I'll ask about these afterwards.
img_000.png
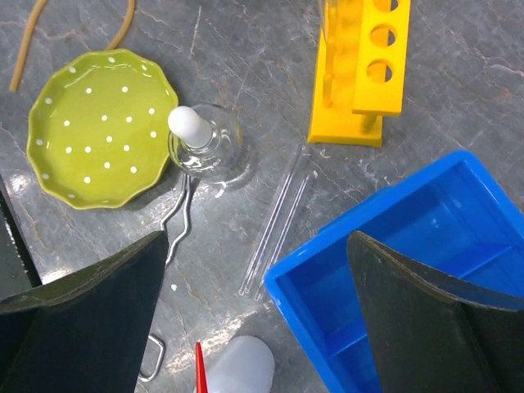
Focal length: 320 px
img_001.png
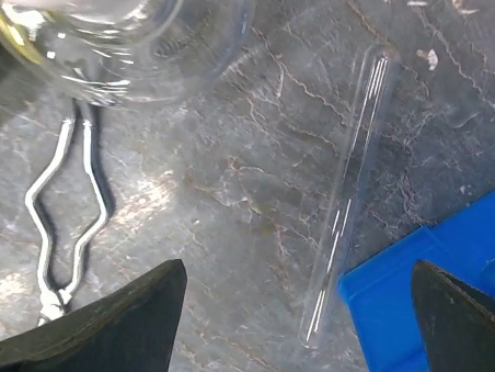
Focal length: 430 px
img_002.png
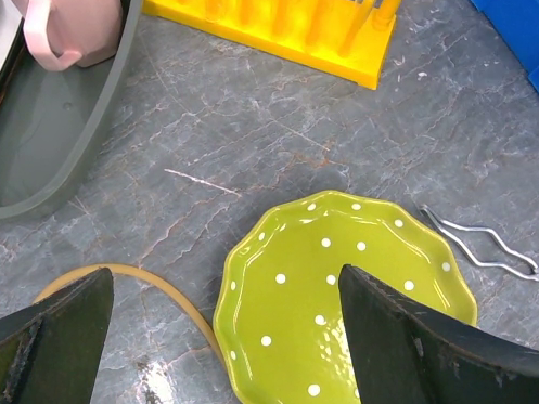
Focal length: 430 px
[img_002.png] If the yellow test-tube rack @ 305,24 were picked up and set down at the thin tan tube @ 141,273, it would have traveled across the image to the left.
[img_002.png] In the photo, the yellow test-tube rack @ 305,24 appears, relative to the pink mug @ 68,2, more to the right.
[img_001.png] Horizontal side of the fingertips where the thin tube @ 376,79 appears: right
